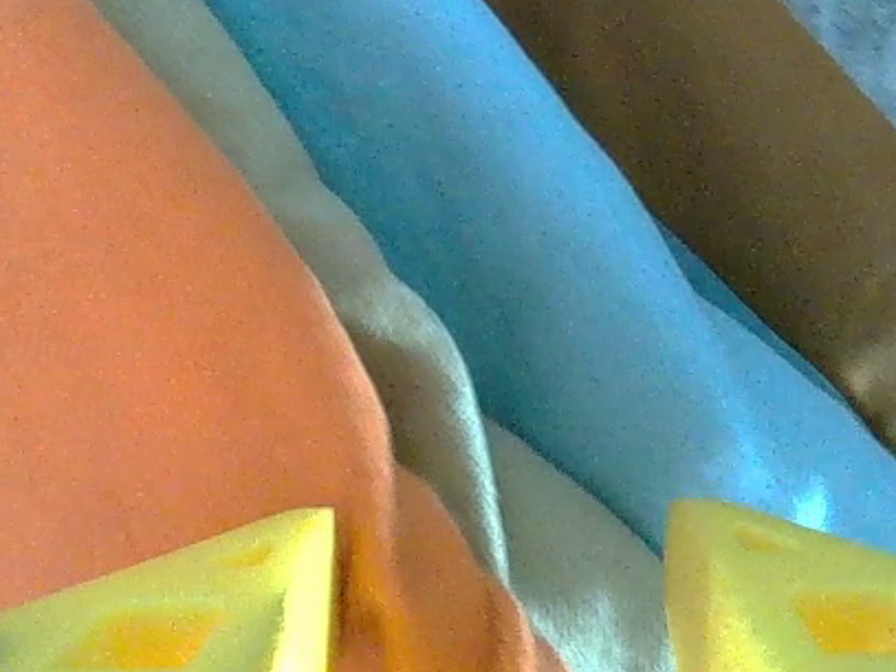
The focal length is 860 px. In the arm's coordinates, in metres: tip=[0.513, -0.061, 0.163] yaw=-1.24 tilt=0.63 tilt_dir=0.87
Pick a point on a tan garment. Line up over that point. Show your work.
Tan garment: at (672, 113)
Spot straight below the gripper: (607, 464)
Error right in the image ≈ 0.003 m
Error up in the image ≈ 0.069 m
Image right, in the arm's axes = (cos(yaw), sin(yaw)) = (cos(-1.24), sin(-1.24)) = (0.325, -0.946)
Image up, in the arm's axes = (-sin(yaw), cos(yaw)) = (0.946, 0.325)
Move = error right × image right + error up × image up = 0.003 × (0.325, -0.946) + 0.069 × (0.946, 0.325) = (0.066, 0.020) m
New position = tip + move = (0.513, -0.061) + (0.066, 0.020) = (0.579, -0.041) m
Distance to move = √(0.066² + 0.020²) = 0.069 m
Lined up before moving (within 0.02 m)? 0.069 ≥ 0.02, so no
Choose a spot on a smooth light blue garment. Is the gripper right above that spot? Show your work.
Smooth light blue garment: at (450, 157)
Spot straight below the gripper: (607, 464)
Error right in the image ≈ -0.029 m
Error up in the image ≈ 0.052 m
Image right, in the arm's axes = (cos(yaw), sin(yaw)) = (cos(-1.24), sin(-1.24)) = (0.325, -0.946)
Image up, in the arm's axes = (-sin(yaw), cos(yaw)) = (0.946, 0.325)
Move = error right × image right + error up × image up = -0.029 × (0.325, -0.946) + 0.052 × (0.946, 0.325) = (0.040, 0.044) m
New position = tip + move = (0.513, -0.061) + (0.040, 0.044) = (0.553, -0.017) m
Distance to move = √(0.040² + 0.044²) = 0.059 m
Lined up (within 0.02 m)? 0.059 ≥ 0.02, so no
